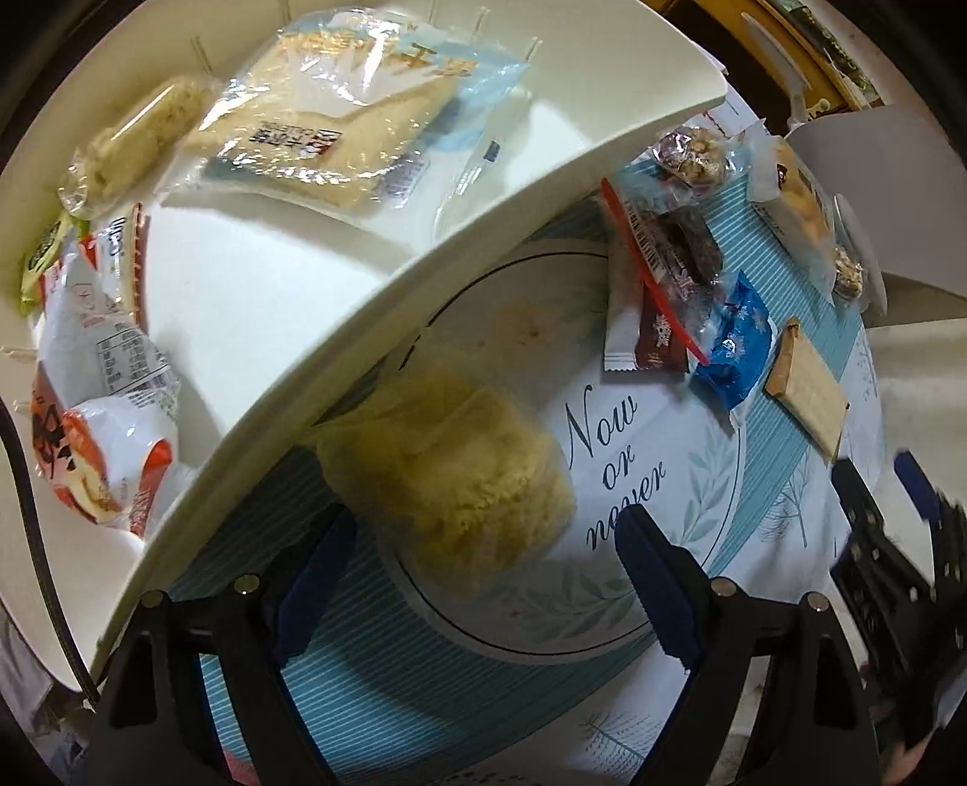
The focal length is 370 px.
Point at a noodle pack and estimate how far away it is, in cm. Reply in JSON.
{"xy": [448, 477], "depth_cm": 10.2}
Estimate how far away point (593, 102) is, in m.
0.12
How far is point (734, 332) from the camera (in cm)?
15.2
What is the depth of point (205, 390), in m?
0.11
